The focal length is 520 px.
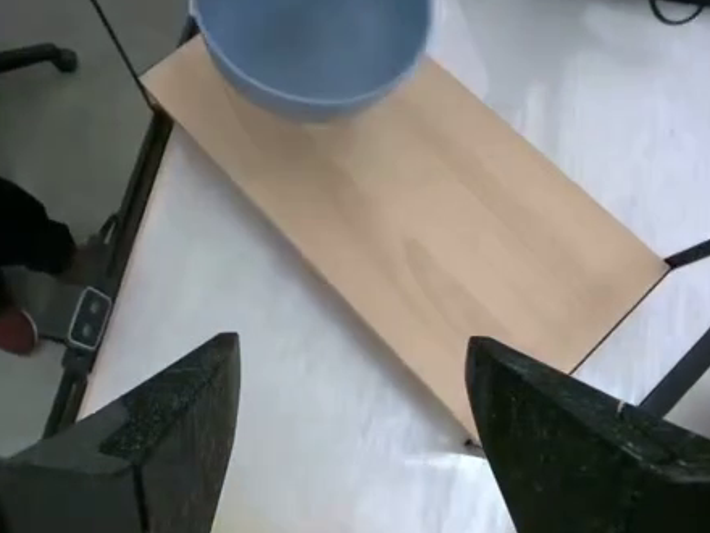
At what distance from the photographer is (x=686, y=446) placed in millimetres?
65

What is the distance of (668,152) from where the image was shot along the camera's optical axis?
0.492m

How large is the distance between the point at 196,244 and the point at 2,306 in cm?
105.4

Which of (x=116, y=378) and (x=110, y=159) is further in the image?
(x=110, y=159)

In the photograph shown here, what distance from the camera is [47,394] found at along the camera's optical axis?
121.6 cm

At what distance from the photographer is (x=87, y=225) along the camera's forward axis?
4.417ft

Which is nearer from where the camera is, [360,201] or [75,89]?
[360,201]

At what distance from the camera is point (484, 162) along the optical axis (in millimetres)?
424

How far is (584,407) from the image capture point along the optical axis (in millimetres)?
74

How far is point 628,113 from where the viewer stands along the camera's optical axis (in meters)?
0.502

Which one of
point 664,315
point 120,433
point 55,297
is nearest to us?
point 120,433

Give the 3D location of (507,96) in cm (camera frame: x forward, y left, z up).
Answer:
(50.1, -14.1, 16.0)

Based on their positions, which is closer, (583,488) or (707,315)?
(583,488)

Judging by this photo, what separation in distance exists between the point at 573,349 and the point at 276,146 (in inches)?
10.71

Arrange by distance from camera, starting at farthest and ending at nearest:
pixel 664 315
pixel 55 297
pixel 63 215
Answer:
pixel 63 215
pixel 664 315
pixel 55 297

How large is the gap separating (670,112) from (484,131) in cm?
20.2

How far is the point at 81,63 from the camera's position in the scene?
1489 millimetres

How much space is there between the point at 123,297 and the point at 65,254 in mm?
949

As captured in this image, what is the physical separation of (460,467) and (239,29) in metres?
0.365

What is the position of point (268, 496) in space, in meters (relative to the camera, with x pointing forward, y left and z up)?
(0.390, 0.066, -0.176)

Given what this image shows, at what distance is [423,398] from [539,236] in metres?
0.154

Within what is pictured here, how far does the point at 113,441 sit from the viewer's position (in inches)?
2.37

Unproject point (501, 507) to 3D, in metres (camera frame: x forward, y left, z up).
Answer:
(0.399, -0.109, -0.182)
